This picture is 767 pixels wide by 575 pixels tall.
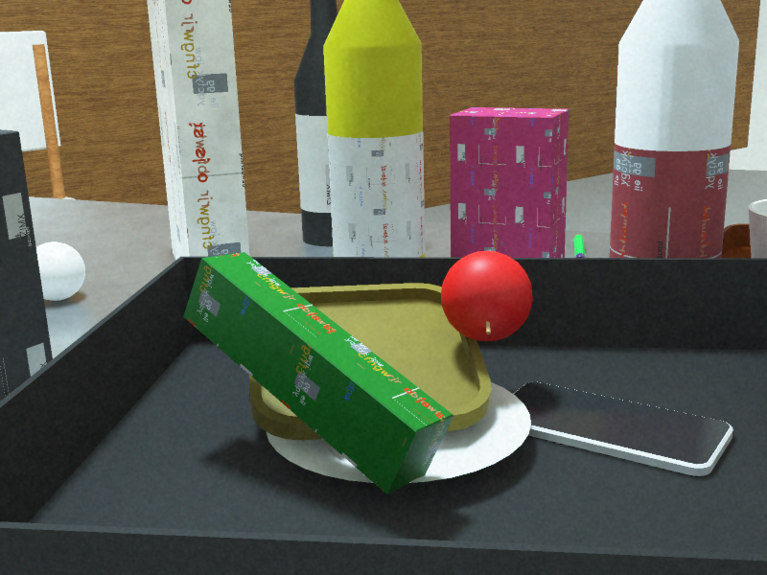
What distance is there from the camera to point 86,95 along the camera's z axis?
10.233ft

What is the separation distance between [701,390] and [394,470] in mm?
272

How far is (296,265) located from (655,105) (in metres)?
0.301

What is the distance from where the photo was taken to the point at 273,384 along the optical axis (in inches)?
20.43

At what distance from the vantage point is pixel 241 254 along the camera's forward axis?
1.849 feet

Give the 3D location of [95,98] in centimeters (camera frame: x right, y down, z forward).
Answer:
(-99.1, -65.1, 313.8)

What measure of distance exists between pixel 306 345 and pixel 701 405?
0.930ft

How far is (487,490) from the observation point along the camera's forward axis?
516 mm

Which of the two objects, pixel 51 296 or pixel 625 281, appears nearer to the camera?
pixel 625 281

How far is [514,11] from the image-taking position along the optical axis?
415.0cm

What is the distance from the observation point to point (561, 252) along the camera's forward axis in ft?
2.999

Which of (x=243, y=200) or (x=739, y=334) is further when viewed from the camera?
(x=243, y=200)

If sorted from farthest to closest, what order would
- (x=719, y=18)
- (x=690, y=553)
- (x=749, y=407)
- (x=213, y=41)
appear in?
(x=213, y=41), (x=719, y=18), (x=749, y=407), (x=690, y=553)

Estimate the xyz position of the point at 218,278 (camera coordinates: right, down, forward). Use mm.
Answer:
(-97, -5, 536)

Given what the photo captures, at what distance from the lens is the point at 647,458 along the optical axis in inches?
21.02

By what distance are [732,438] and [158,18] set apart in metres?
0.627

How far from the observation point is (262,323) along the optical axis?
1.700 feet
